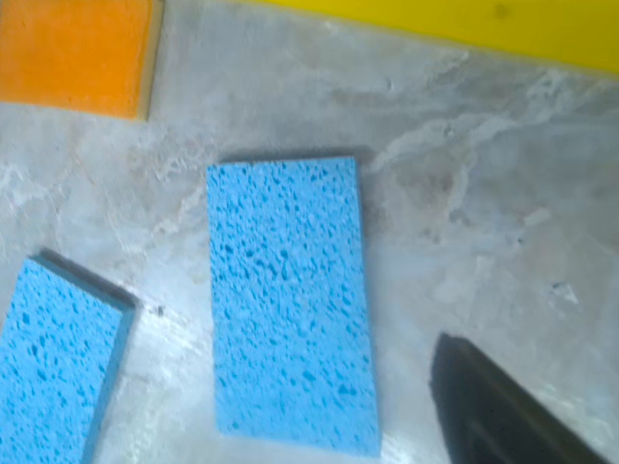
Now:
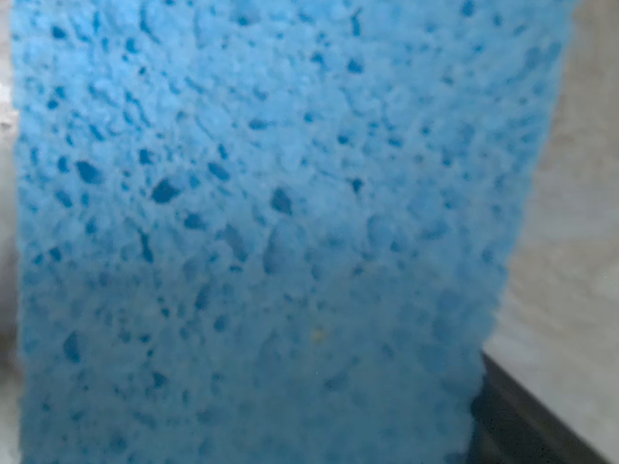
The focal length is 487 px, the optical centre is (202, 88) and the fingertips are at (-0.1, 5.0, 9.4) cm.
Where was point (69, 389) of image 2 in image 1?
[226, 330]
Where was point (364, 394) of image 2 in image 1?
[325, 328]
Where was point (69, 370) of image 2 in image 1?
[226, 322]
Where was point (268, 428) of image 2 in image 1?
[295, 347]
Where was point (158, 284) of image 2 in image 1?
[251, 287]
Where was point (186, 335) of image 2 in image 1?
[261, 306]
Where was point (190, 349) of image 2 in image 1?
[263, 312]
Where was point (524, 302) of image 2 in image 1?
[405, 306]
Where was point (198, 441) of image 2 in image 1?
[271, 353]
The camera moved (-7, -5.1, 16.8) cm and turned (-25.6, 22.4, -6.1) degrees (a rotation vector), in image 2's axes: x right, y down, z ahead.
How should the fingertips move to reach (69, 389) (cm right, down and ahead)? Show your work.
Match in image 1: (226, 330)
Lens distortion: small
Corrected for the turn = (226, 330) rotated by (25.6, -22.4, 6.1) degrees = (20, 91)
Disparity in y = 91 - 389 = -298 px
Pixels from centre = 91 - 88 = 3 px
Depth = (focal length × move down - pixels from centre × move ahead) / disparity = (487 × (-5.1) - 3 × 16.8) / (-298) = (-2483.7 - 50.4) / (-298) = -2534.1 / (-298) = 8.5 cm
Right of the camera ≈ -2.3 cm
Down from the camera ≈ 4.9 cm
From the fingertips = (right, down, depth) - fingertips = (-2.3, 4.9, 8.5) - (-0.1, 5.0, 9.4) = (-2.2, -0.1, -0.9) cm
Between the fingers? maybe
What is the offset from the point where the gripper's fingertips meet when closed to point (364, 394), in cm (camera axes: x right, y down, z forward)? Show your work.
Match in image 1: (325, 328)
Lens distortion: small
Corrected for the turn = (325, 328) rotated by (25.6, -22.4, 6.1) degrees = (114, 91)
Disparity in y = 91 - 394 = -303 px
Pixels from centre = 91 - 88 = 3 px
Depth = (focal length × move down - pixels from centre × move ahead) / disparity = (487 × (-5.1) - 3 × 16.8) / (-303) = (-2483.7 - 50.4) / (-303) = -2534.1 / (-303) = 8.4 cm
Right of the camera ≈ 2.8 cm
Down from the camera ≈ 4.9 cm
From the fingertips = (right, down, depth) - fingertips = (2.8, 4.9, 8.4) - (-0.1, 5.0, 9.4) = (2.9, -0.1, -1.0) cm
Between the fingers? maybe
